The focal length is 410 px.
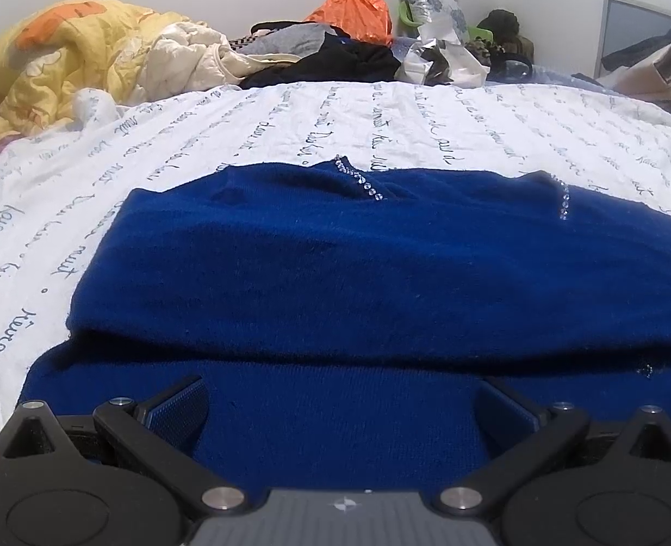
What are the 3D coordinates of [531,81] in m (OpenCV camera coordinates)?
(0.464, -0.459, 0.810)

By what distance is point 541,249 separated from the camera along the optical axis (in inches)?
8.36

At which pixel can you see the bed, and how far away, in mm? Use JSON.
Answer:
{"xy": [185, 149], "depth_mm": 382}

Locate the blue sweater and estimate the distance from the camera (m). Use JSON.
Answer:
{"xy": [403, 268], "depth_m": 0.180}

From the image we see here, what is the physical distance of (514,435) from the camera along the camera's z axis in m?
0.102

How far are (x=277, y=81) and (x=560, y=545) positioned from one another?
73.2cm

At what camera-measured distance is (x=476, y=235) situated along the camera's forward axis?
0.222 meters

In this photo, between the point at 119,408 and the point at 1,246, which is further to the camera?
the point at 1,246

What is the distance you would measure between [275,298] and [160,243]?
6.8 centimetres

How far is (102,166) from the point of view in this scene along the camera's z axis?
0.362 meters

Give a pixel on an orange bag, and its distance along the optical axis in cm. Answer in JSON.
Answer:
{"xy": [354, 10], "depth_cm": 126.2}

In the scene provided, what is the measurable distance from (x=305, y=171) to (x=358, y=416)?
0.653ft

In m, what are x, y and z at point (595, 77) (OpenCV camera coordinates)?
(1.533, -1.177, 1.838)

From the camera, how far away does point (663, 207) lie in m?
0.278

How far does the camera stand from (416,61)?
0.717m

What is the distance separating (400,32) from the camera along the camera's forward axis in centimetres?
209.6

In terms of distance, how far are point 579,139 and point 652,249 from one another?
27.7 cm

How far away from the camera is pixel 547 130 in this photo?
0.434 metres

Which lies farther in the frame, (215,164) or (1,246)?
(215,164)

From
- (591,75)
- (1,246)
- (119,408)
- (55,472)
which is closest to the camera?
(55,472)
